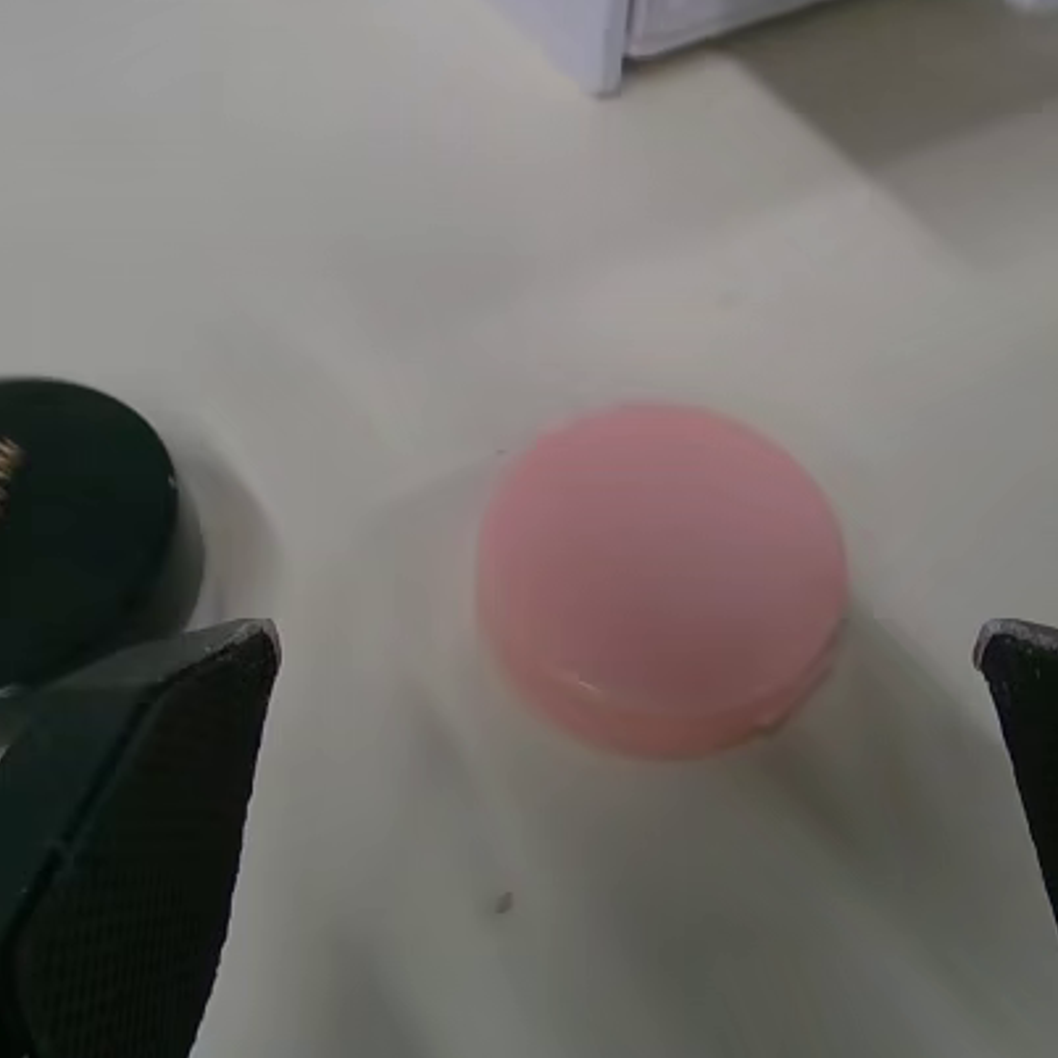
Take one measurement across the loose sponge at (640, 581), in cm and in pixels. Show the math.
Physical span: about 5.4 cm
Edges: (477, 581), (846, 581)
Span in pixels = 846 - 477 = 369 px
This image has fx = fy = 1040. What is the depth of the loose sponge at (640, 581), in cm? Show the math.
Distance = focal length * physical span / span in pixels = 1040 * 5.4 / 369 = 15.2 cm
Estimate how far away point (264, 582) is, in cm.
16.6
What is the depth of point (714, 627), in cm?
14.7
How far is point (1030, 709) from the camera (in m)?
0.092
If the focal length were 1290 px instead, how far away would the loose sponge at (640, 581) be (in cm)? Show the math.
Distance = focal length * physical span / span in pixels = 1290 * 5.4 / 369 = 18.9 cm
